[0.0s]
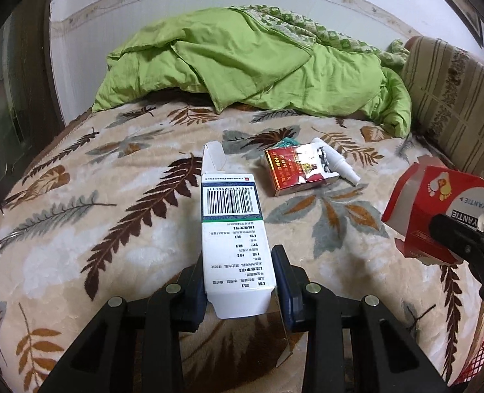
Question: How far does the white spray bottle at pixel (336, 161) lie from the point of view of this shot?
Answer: 269 mm.

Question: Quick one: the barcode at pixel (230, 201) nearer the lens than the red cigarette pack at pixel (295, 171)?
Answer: Yep.

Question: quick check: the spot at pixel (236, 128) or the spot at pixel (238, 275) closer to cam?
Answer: The spot at pixel (238, 275).

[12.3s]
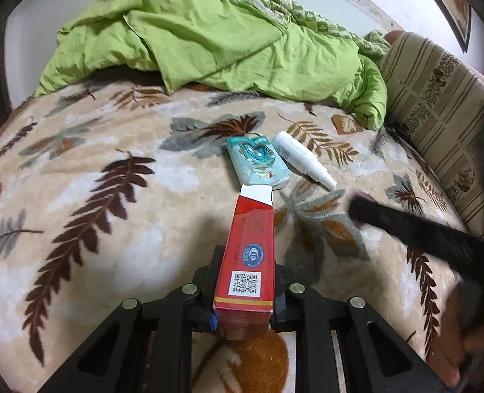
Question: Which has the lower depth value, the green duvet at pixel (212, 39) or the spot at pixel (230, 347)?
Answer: The spot at pixel (230, 347).

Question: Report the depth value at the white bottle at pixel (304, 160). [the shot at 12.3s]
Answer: 233 mm.

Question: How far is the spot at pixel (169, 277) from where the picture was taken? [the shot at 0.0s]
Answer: 149 mm.

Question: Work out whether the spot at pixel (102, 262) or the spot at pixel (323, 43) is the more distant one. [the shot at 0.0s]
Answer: The spot at pixel (323, 43).

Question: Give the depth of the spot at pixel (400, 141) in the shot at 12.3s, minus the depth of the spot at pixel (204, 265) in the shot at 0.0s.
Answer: 412 mm.

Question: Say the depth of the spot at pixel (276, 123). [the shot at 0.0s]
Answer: 409 mm.

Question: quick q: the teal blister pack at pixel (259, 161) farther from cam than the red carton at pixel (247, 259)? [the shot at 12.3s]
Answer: Yep.

